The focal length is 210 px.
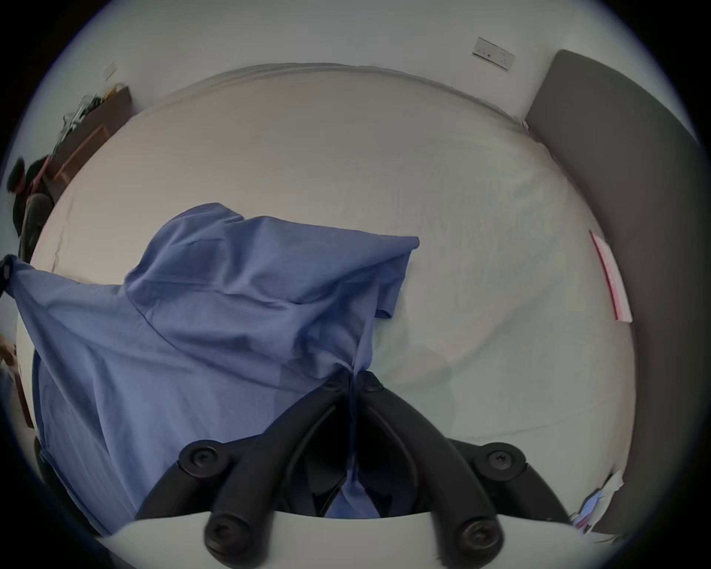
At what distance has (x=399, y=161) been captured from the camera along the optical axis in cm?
21.1

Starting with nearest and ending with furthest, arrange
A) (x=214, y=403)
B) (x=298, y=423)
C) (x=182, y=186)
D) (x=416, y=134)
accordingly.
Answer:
(x=298, y=423) < (x=214, y=403) < (x=182, y=186) < (x=416, y=134)

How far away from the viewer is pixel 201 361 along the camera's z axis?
0.375ft

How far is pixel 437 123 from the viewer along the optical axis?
11.57 inches

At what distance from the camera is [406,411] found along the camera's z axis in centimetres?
7.0

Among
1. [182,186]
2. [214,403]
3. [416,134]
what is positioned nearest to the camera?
[214,403]

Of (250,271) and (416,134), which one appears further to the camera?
(416,134)

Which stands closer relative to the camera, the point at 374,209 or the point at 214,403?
the point at 214,403

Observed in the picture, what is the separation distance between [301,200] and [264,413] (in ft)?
0.541

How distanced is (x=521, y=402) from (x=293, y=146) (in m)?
0.344

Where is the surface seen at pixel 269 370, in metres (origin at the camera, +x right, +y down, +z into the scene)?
(-0.053, 0.053, 0.115)

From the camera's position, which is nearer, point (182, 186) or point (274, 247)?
point (274, 247)

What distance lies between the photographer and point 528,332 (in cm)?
14.3

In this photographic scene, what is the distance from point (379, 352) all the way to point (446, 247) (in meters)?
0.104

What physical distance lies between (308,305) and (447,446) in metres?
0.103

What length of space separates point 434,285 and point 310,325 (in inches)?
3.66

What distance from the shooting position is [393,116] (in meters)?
0.276

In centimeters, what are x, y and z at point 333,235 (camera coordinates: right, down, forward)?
(-1.6, -3.5, 14.7)

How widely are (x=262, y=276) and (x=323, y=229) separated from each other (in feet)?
0.186

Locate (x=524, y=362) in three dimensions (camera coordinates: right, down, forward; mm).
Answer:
(142, 65, 131)

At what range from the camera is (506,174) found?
0.251m

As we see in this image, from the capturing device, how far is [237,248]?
0.137m

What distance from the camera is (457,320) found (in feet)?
0.458
